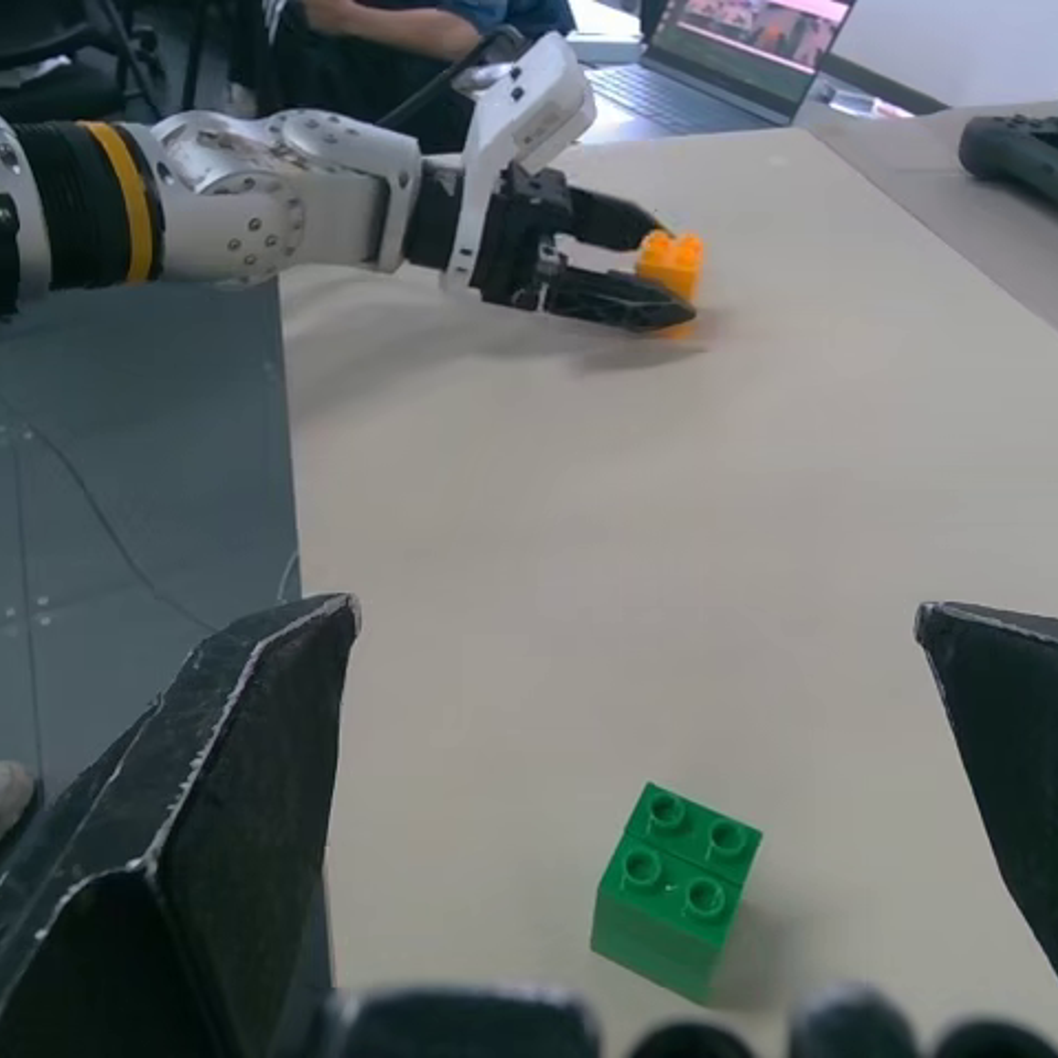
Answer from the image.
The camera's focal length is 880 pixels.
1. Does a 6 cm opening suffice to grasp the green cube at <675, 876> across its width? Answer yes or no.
yes
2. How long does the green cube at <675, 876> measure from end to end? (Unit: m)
Roughly 0.044 m at its longest.
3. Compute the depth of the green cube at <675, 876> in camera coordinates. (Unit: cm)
Looks like 20.6 cm.
